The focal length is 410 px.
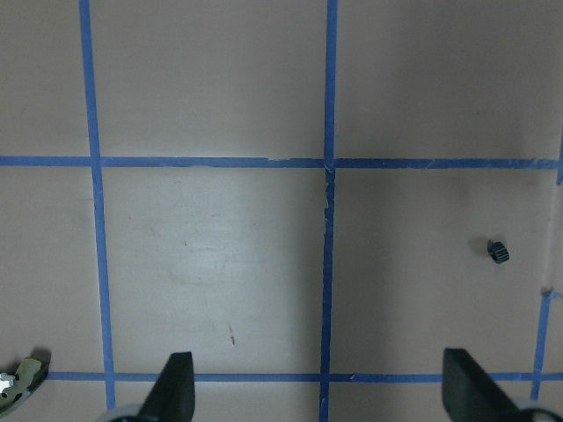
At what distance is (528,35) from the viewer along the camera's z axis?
1.315 ft

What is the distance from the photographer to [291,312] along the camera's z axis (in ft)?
1.471

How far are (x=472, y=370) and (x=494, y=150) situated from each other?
35.2 cm

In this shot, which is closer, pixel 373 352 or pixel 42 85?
pixel 42 85

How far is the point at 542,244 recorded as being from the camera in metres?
0.437

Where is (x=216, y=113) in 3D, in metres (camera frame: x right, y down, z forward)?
(-0.068, -0.100, 0.412)

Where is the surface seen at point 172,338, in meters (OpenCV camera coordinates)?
(-0.123, 0.139, 0.452)

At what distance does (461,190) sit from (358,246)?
12.2 centimetres

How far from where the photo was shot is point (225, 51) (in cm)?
40.2

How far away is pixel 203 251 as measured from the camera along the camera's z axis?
1.431 feet

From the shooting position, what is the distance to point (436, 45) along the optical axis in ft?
1.320

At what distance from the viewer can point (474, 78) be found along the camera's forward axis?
16.06 inches

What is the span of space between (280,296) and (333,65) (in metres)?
0.247

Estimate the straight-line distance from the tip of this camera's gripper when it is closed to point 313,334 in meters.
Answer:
0.304

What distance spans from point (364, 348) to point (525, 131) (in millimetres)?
286

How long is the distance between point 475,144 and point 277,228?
0.727ft

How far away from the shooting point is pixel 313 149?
419mm

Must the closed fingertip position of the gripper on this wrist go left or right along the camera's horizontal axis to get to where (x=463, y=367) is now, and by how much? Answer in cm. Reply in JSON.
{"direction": "right", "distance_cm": 4.4}

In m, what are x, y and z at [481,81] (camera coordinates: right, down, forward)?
(0.198, -0.132, 0.408)

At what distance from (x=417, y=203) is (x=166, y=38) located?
303mm

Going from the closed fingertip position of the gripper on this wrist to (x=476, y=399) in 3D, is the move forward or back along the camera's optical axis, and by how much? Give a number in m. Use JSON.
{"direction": "back", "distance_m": 0.042}

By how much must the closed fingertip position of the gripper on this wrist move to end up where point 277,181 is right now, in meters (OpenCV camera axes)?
(-0.019, -0.090, 0.264)

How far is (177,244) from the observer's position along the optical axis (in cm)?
43.4

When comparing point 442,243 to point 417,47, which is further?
point 442,243
